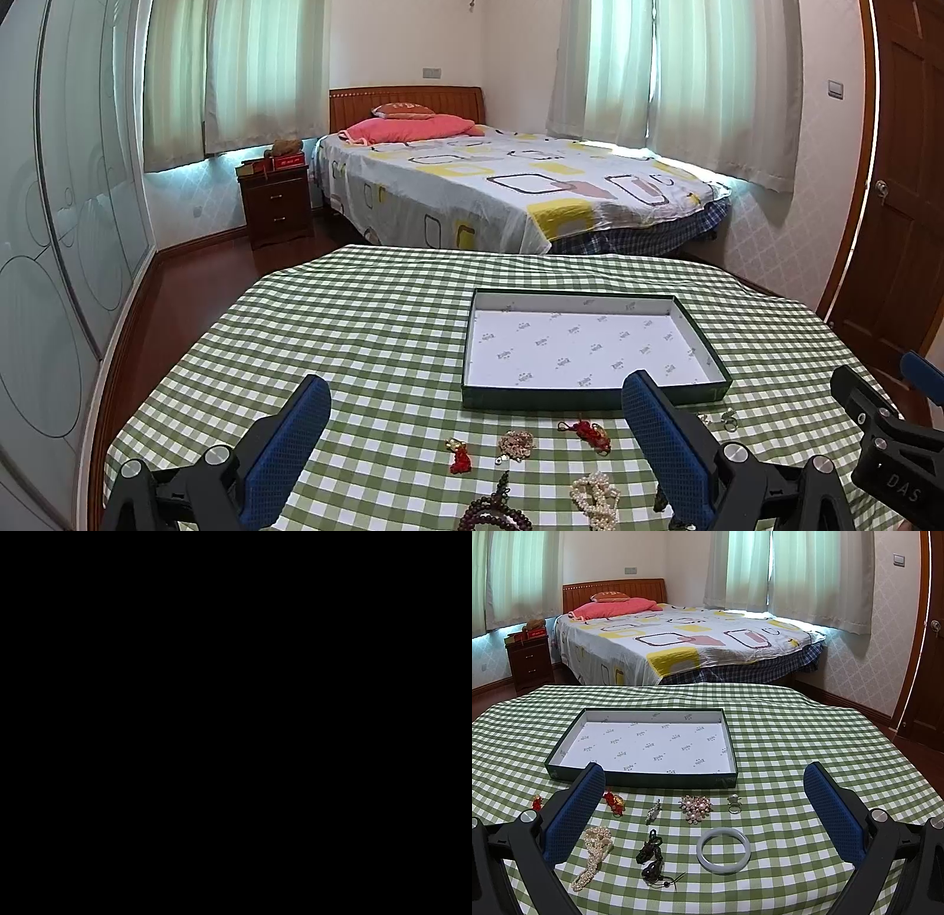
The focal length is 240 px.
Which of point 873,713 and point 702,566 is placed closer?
point 873,713

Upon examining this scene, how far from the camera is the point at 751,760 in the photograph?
44.8 cm

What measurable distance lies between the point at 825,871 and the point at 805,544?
1974 millimetres

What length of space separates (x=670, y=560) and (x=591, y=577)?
106.5cm

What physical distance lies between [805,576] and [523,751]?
1.944 m

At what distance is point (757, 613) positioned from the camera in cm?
191.9

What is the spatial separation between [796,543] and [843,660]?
999 mm

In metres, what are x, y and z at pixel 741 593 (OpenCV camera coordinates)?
(0.312, -1.154, 1.926)

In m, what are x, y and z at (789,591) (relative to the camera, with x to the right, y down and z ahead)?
(0.654, -1.025, 1.614)

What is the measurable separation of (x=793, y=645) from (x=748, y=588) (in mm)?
867

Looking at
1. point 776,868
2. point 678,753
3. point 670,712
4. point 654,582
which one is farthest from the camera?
point 654,582

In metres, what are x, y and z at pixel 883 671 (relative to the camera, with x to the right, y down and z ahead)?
(1.297, -0.342, 1.390)

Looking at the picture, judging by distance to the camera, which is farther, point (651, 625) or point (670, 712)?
point (651, 625)

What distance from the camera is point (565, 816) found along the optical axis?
0.073 m

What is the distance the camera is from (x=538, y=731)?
48.1 centimetres

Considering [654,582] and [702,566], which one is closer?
[702,566]

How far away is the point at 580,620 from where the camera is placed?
70.84 inches

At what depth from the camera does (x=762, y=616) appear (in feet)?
6.259

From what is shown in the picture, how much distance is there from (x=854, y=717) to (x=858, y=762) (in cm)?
21.5

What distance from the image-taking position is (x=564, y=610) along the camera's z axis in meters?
2.048

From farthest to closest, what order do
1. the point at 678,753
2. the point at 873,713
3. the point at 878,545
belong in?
the point at 873,713, the point at 878,545, the point at 678,753

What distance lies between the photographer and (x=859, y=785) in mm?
374

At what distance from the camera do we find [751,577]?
5.857ft
